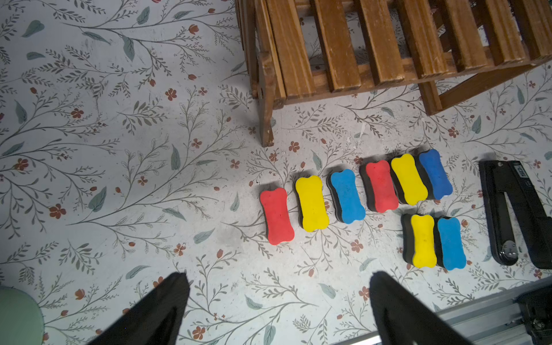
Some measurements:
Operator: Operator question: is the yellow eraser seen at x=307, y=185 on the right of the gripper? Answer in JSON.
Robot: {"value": true}
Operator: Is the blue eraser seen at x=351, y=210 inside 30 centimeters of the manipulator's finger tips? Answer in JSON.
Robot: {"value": true}
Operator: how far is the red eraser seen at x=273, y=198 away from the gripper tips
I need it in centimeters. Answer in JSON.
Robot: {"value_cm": 16.9}
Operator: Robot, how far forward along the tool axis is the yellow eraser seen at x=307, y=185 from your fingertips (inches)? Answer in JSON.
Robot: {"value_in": 6.8}
